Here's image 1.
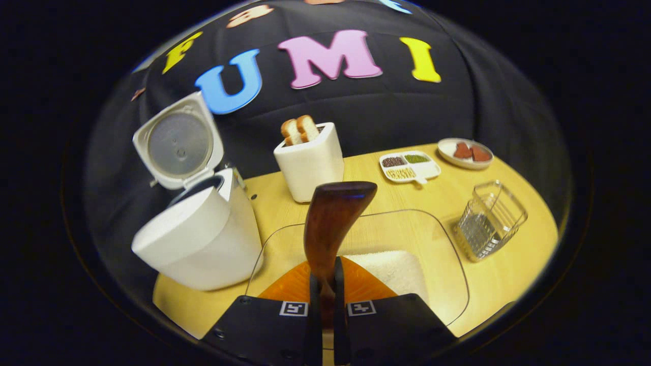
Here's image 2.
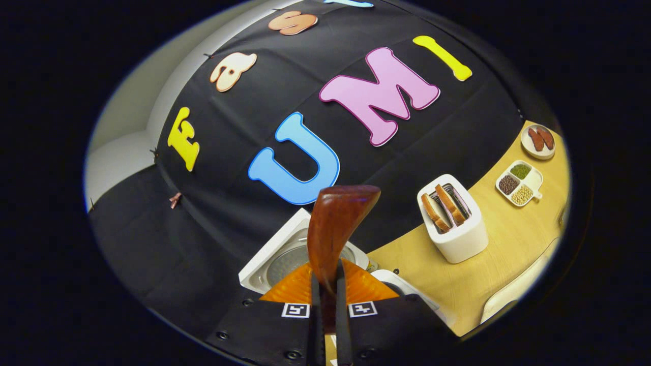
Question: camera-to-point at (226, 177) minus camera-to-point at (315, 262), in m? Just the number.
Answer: 0.543

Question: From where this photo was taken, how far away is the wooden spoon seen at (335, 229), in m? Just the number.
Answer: 0.087

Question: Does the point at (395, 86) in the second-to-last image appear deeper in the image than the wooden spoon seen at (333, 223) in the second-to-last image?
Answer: yes

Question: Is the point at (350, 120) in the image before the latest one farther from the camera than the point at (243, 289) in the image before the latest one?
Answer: yes

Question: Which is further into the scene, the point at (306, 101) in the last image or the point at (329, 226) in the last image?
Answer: point at (306, 101) in the last image

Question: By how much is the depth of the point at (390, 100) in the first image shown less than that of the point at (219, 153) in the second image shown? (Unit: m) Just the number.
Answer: 0.083

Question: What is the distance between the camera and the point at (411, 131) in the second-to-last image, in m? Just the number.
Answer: 0.591

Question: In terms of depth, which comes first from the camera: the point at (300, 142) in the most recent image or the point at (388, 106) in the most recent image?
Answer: point at (388, 106) in the most recent image

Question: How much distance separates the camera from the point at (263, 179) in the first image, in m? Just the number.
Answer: 0.604

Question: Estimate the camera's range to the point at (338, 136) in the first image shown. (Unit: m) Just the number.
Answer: 0.621

